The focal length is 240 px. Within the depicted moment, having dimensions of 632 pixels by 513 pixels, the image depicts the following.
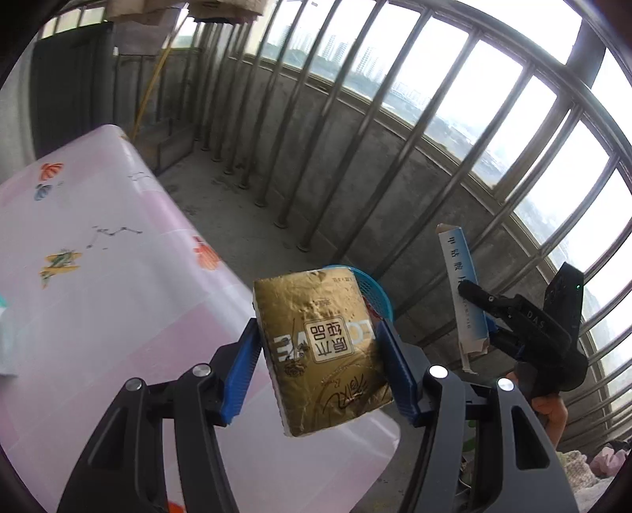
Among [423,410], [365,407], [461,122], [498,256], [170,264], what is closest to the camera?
[423,410]

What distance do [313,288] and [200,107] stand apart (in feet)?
5.190

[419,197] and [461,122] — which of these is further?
[419,197]

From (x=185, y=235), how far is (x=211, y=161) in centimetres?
114.0

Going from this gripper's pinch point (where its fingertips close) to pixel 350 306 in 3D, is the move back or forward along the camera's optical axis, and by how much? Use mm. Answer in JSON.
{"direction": "back", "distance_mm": 24}

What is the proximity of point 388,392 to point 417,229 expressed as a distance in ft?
2.117

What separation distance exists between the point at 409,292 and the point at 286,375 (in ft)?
2.976

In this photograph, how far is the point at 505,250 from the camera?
1.977 feet

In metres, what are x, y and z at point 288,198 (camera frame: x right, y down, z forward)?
(-0.110, -0.272, 0.959)

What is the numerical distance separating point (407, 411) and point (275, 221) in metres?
1.041

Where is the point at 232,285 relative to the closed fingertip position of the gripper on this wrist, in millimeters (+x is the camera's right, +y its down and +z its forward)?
(-94, -12, 129)

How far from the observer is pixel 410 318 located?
93.5cm

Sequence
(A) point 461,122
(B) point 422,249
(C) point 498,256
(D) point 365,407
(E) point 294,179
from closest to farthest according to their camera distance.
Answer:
1. (D) point 365,407
2. (A) point 461,122
3. (C) point 498,256
4. (B) point 422,249
5. (E) point 294,179

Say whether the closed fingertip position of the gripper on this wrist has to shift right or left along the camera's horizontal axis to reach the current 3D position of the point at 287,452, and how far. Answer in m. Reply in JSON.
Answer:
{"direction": "left", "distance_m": 0.025}

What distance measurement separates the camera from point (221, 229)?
921 millimetres

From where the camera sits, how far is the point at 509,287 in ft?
1.700

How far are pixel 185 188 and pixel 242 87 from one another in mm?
561

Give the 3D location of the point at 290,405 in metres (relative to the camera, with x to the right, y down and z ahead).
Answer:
(-0.010, 0.056, 0.084)

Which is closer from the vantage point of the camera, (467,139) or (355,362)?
(355,362)

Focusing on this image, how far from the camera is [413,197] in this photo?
0.741m

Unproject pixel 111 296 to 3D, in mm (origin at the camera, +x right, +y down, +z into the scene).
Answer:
(-213, 32, 184)

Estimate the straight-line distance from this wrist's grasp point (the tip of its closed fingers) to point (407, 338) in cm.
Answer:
89.8

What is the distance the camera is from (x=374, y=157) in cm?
75.4

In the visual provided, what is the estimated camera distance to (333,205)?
37.59 inches

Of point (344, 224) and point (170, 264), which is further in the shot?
point (344, 224)

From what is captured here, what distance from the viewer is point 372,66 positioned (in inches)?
20.87

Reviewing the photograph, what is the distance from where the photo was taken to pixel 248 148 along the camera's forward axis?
1038 millimetres
